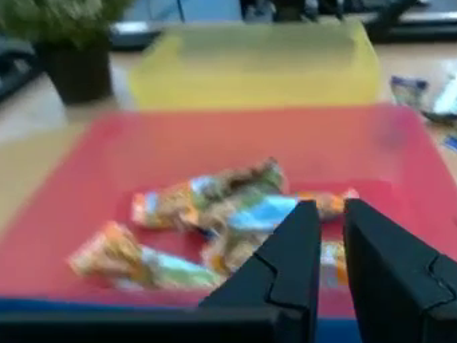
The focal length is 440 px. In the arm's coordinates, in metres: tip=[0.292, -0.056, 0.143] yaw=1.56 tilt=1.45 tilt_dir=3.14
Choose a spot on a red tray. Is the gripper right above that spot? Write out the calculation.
Red tray: pixel (359, 148)
Going straight down, the gripper lands: below the image
Offset right in the image ≈ 0.046 m
Offset up in the image ≈ 0.229 m
Image right, in the arm's axes = (cos(yaw), sin(yaw)) = (cos(1.56), sin(1.56)) = (0.011, 1.000)
Image up, in the arm's axes = (-sin(yaw), cos(yaw)) = (-1.000, 0.011)
Move = offset right × image right + offset up × image up = 0.046 × (0.011, 1.000) + 0.229 × (-1.000, 0.011) = (-0.228, 0.049) m
Goal = tip + move = (0.292, -0.056) + (-0.228, 0.049) = (0.064, -0.007) m
Length of the move = √((-0.228)² + 0.049²) = 0.233 m
Lined up (within 0.02 m)? 0.233 ≥ 0.02, so no
